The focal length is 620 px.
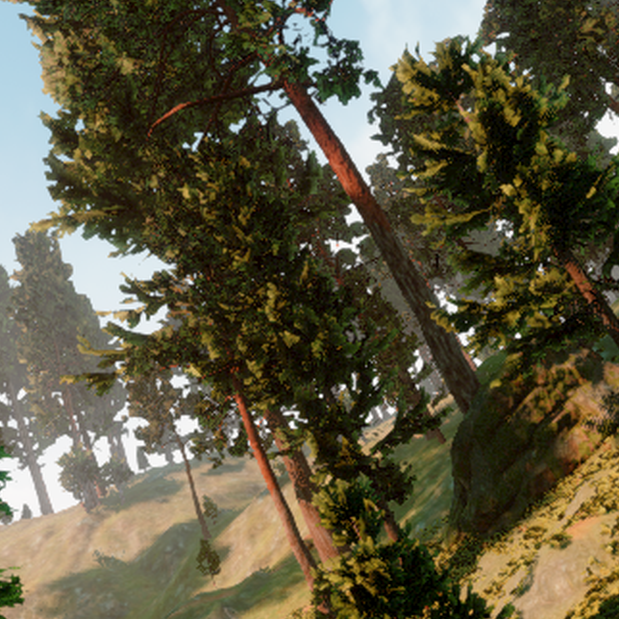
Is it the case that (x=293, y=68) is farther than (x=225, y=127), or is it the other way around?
(x=225, y=127)

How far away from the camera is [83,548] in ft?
253

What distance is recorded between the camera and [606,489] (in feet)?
66.9

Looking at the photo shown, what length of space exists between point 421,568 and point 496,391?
1705cm

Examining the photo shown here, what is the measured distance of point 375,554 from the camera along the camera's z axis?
11715 millimetres

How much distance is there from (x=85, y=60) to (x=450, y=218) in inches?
1119

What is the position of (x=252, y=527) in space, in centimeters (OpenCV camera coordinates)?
(-600, 2245, 6311)

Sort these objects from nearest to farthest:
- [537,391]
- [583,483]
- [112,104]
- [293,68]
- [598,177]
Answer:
[598,177] → [583,483] → [537,391] → [293,68] → [112,104]

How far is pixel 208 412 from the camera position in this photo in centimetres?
3642

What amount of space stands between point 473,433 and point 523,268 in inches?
367

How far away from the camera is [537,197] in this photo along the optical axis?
751 inches

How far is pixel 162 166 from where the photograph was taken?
3785cm

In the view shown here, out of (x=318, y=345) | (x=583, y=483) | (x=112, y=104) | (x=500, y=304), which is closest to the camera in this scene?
(x=500, y=304)

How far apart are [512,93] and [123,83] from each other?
87.7 ft

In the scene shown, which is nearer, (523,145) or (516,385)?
(523,145)

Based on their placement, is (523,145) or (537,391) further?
(537,391)

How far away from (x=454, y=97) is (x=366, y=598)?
766 inches

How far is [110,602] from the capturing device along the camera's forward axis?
6390 cm

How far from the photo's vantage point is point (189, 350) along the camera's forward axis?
3797cm

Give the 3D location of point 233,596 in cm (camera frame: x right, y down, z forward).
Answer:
(-532, 1973, 4200)

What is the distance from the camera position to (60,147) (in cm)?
4546

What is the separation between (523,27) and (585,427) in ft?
110

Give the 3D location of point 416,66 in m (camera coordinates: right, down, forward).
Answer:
(4.00, -9.28, 23.72)
